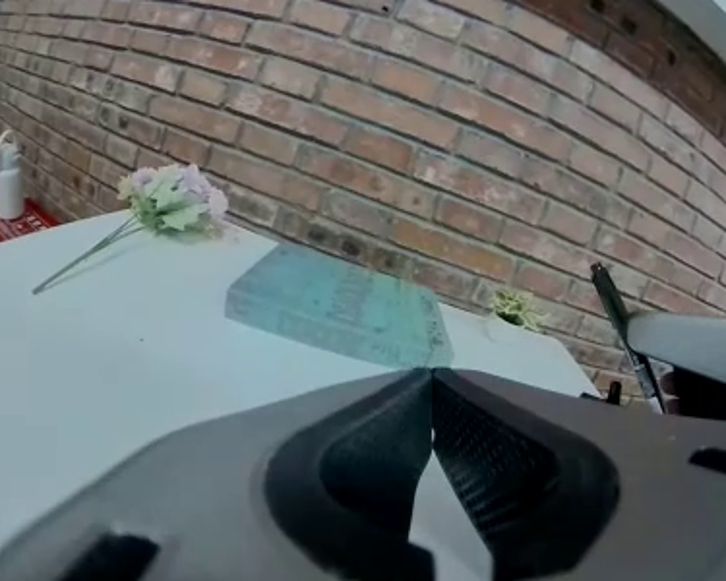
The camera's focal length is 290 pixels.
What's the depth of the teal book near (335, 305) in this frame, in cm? 34.8 centimeters
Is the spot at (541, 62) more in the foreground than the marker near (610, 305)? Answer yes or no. No
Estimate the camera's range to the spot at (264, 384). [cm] 26.3 centimeters
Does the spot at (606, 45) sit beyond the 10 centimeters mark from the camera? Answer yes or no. Yes
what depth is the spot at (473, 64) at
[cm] 35.1 centimeters
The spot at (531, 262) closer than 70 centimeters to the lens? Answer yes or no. Yes
